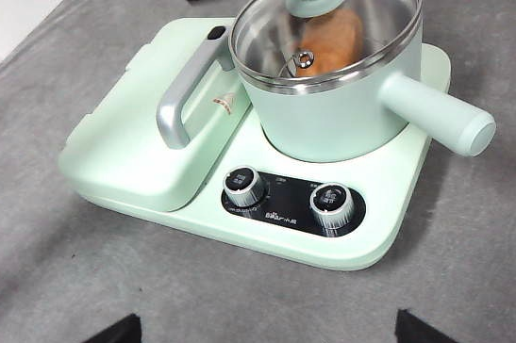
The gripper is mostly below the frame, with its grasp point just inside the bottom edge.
Fingertips: closer than 170 mm to the lid located at (292, 46)? Yes or no?
No.
How much approach distance remains between the fingertips and the orange-brown potato located at (332, 35)? Reply in plain English.
272 mm from the fingertips.
Tell me the up/down offset of the orange-brown potato located at (332, 35) relative to the end effector's line of sight in the wrist image. Reply in plain English.
Around 90 mm up, I think.
Is the orange-brown potato located at (332, 35) on the gripper's right or left side? Reply in plain English.
The orange-brown potato located at (332, 35)? right.
